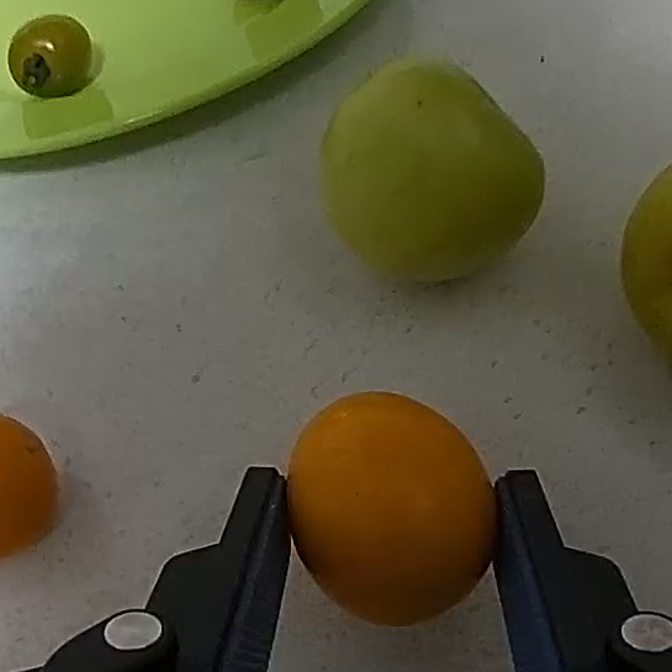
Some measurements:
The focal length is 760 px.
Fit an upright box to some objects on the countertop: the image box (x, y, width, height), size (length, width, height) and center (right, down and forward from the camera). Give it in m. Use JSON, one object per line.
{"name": "green apple", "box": [321, 58, 224, 224], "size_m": [0.041, 0.037, 0.046], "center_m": [0.020, -0.028, 0.161]}

